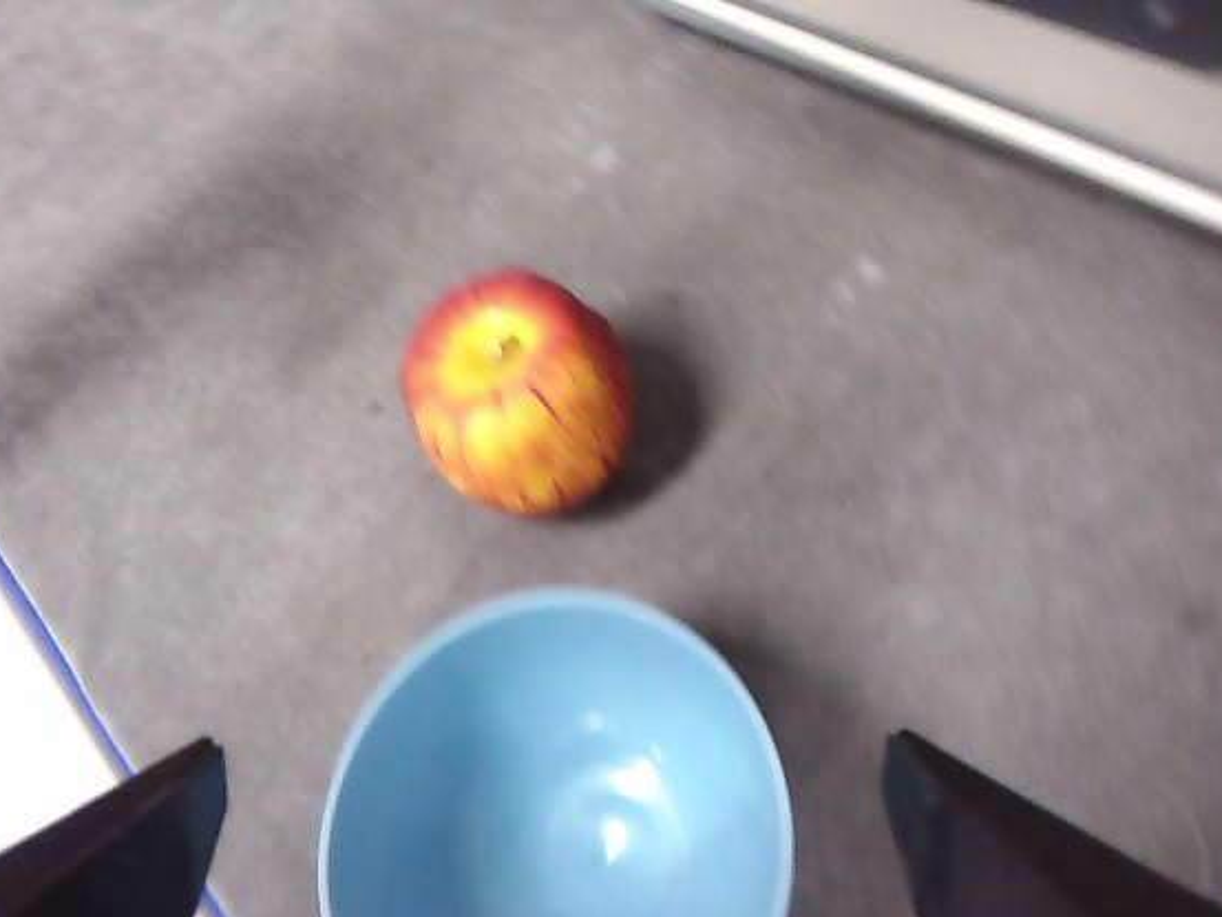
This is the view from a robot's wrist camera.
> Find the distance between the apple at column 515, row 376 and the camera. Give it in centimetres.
29.3
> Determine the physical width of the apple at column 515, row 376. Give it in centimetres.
6.8
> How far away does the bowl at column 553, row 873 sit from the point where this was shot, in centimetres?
29.0
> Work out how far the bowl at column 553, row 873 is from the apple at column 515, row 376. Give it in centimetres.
14.6
